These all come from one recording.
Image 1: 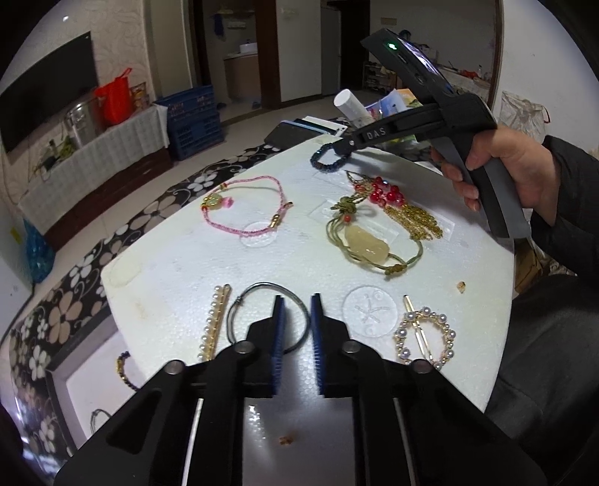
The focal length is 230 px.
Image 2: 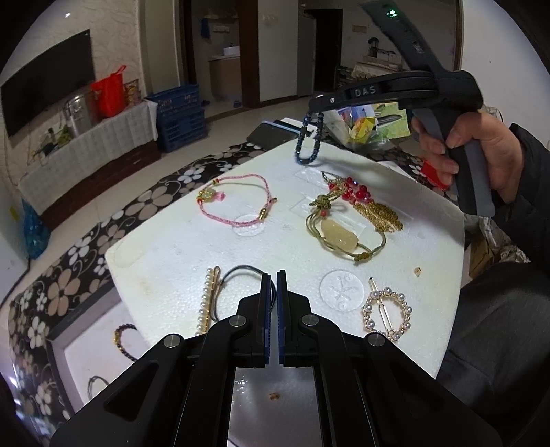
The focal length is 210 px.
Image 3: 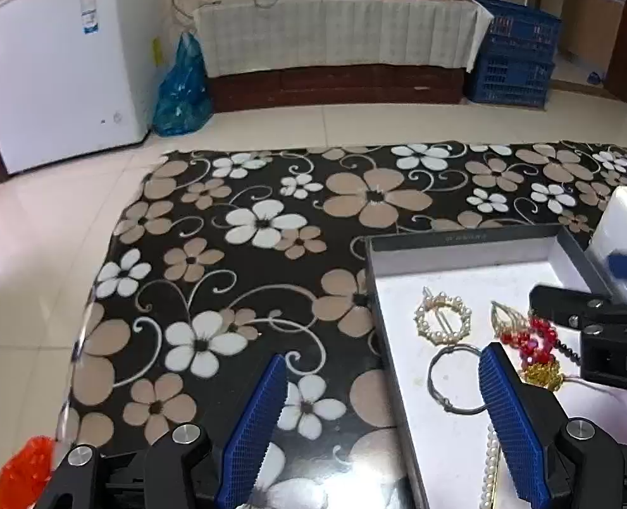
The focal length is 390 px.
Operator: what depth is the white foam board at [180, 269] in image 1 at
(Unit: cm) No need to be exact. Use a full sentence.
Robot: The image puts the white foam board at [180, 269] in image 1 at a depth of 15 centimetres.
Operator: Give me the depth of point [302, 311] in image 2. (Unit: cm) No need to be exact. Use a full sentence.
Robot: The image puts point [302, 311] in image 2 at a depth of 9 centimetres.
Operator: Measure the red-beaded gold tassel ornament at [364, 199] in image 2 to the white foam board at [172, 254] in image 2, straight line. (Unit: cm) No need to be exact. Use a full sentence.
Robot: In the real scene, the red-beaded gold tassel ornament at [364, 199] in image 2 and the white foam board at [172, 254] in image 2 are separated by 19 centimetres, point to point.
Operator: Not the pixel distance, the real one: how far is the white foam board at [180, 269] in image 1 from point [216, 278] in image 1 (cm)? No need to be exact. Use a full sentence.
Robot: The white foam board at [180, 269] in image 1 and point [216, 278] in image 1 sit about 3 centimetres from each other.
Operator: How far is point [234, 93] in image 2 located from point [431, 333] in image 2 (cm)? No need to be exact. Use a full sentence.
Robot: The straight-line distance between point [234, 93] in image 2 and point [431, 333] in image 2 is 320 centimetres.
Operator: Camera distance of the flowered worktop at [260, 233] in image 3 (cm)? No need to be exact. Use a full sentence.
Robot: In camera coordinates, the flowered worktop at [260, 233] in image 3 has a depth of 34 centimetres.
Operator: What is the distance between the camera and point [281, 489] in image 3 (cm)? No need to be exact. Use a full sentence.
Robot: In camera coordinates, point [281, 489] in image 3 has a depth of 19 centimetres.
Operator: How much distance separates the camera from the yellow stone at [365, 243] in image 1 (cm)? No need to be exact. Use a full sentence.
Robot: From the look of it, the yellow stone at [365, 243] in image 1 is 16 centimetres from the camera.
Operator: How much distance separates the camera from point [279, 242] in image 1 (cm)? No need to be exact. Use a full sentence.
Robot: Measured from the camera, point [279, 242] in image 1 is 16 centimetres away.
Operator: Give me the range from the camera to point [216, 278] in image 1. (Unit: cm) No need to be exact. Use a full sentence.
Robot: The range from the camera to point [216, 278] in image 1 is 14 centimetres.
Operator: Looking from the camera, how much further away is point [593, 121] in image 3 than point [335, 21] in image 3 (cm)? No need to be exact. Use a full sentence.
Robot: The depth gap between point [335, 21] in image 3 and the farther point [593, 121] in image 3 is 26 centimetres.
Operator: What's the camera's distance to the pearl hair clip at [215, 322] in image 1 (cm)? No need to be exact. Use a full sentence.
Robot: From the look of it, the pearl hair clip at [215, 322] in image 1 is 12 centimetres from the camera.
